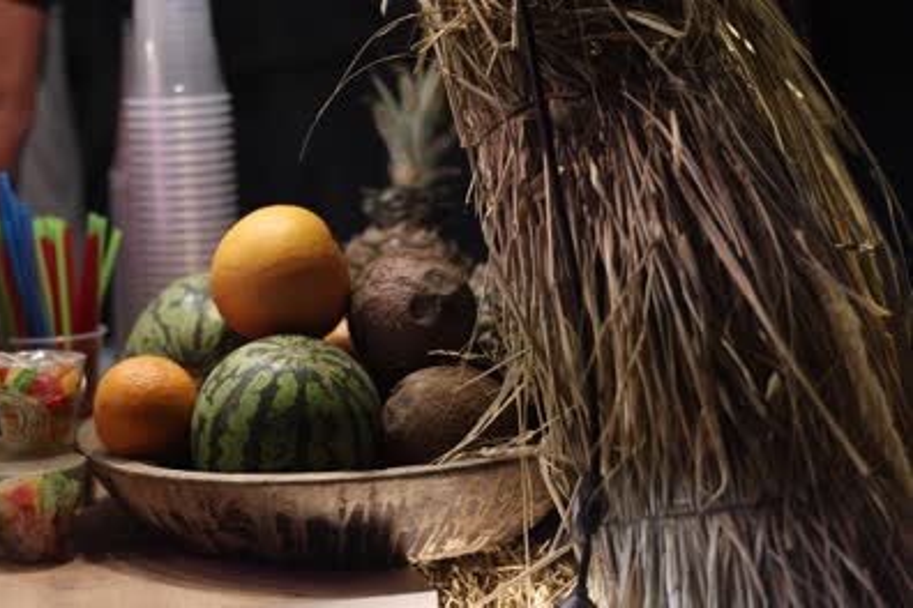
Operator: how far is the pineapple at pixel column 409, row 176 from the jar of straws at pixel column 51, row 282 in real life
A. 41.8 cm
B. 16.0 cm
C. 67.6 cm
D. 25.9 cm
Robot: C
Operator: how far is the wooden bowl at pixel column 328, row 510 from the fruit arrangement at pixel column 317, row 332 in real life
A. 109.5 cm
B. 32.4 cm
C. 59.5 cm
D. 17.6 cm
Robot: D
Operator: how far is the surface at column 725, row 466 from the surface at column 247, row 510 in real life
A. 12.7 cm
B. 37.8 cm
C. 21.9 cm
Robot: B
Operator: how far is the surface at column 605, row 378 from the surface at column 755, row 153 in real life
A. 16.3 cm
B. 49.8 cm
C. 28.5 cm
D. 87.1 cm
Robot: A
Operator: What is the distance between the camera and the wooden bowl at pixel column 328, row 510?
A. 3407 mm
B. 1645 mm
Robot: B
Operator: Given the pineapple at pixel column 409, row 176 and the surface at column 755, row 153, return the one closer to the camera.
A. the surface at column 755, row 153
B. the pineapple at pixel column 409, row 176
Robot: A
